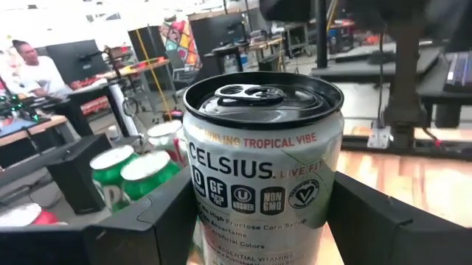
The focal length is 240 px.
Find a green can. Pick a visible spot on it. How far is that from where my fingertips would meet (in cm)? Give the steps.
Where the fingertips would meet: at (260, 176), depth ≈ 11.0 cm
Green can: at (151, 169), depth ≈ 25.0 cm
Forward = object depth − fingertip depth = 25.0 − 11.0 = 14.0 cm
Right of the fingertips ≈ -10.1 cm
Down from the fingertips ≈ 1.8 cm
Straight-line distance = √(forward² + right² + down²) = √(14.0² + (-10.1)² + 1.8²) = 17.4 cm
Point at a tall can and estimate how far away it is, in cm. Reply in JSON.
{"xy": [264, 121], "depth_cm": 6.8}
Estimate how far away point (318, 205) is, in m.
0.078
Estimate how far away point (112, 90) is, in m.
3.130
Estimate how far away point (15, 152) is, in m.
2.208
